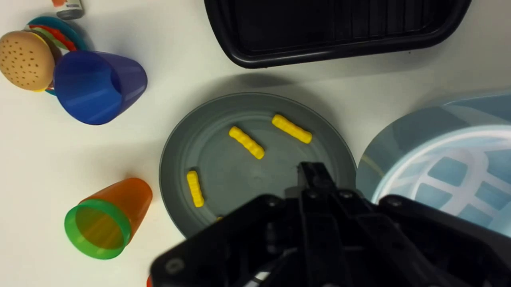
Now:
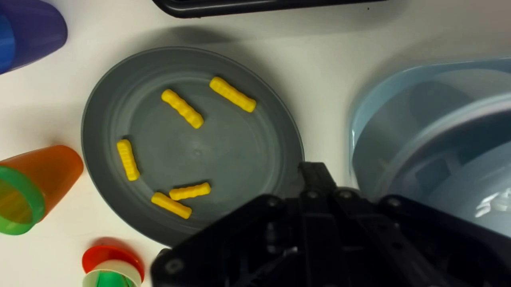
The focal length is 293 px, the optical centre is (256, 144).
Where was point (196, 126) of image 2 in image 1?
[259, 157]
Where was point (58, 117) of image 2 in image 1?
[133, 153]
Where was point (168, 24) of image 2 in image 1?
[235, 72]
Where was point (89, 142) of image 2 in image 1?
[164, 175]
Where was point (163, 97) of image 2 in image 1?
[230, 133]
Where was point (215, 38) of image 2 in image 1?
[276, 82]
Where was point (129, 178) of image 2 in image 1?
[196, 205]
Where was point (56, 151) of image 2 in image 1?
[131, 183]
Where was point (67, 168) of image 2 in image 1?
[141, 198]
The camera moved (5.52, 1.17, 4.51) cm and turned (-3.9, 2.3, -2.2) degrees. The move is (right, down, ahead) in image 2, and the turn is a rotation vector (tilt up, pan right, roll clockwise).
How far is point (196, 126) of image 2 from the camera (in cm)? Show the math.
Match in image 1: (259, 157)
Lens distortion: small
Without the rotation = (259, 157) rotated by (3.9, -2.3, 2.2) degrees = (247, 137)
Shift in x = 247 - 196 = 51 px
Pixels from centre = 247 - 256 = -9 px
Depth = (focal length × move right - pixels from centre × move ahead) / shift = (293 × 5.52 - (-9) × 4.51) / 51 = (1617.36 - (-40.59)) / 51 = 1657.95 / 51 = 32.5 cm
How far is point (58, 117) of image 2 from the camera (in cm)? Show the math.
Match in image 1: (133, 153)
Lens distortion: small
Without the rotation = (133, 153) rotated by (3.9, -2.3, 2.2) degrees = (119, 128)
Shift in x = 119 - 58 = 61 px
Pixels from centre = 119 - 256 = -137 px
Depth = (focal length × move right - pixels from centre × move ahead) / shift = (293 × 5.52 - (-137) × 4.51) / 61 = (1617.36 - (-617.87)) / 61 = 2235.23 / 61 = 36.6 cm
